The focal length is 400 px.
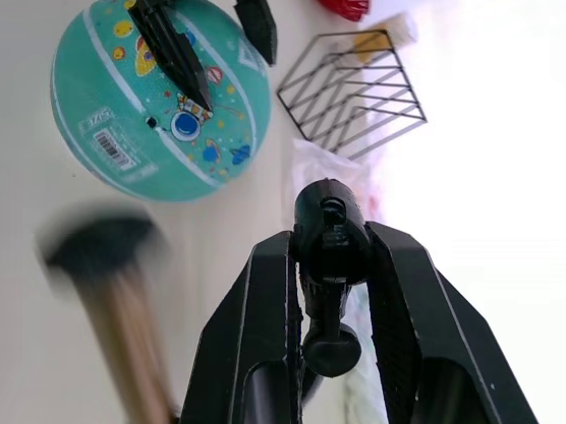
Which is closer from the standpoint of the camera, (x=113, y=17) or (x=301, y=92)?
(x=113, y=17)

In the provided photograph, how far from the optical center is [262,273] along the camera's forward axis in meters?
0.08

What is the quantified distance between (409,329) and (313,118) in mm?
581

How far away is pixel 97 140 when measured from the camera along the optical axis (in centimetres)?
28.6

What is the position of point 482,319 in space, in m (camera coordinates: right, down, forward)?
(0.033, 0.018, 0.066)

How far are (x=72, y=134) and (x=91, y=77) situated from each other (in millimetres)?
43

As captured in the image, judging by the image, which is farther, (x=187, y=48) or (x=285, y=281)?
(x=187, y=48)

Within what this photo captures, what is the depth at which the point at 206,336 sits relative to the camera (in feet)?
0.22

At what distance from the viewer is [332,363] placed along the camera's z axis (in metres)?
0.10

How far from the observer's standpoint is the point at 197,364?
6.2cm

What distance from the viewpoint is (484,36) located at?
2.462 ft

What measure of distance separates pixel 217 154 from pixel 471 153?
588mm

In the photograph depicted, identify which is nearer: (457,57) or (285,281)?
(285,281)

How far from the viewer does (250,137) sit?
325 mm

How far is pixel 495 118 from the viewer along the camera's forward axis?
71.9 cm

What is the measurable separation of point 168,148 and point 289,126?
30.9 centimetres

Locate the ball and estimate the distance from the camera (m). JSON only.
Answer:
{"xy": [156, 97], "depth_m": 0.277}

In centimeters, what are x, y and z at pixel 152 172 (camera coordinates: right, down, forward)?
(-9.8, -3.0, 30.0)
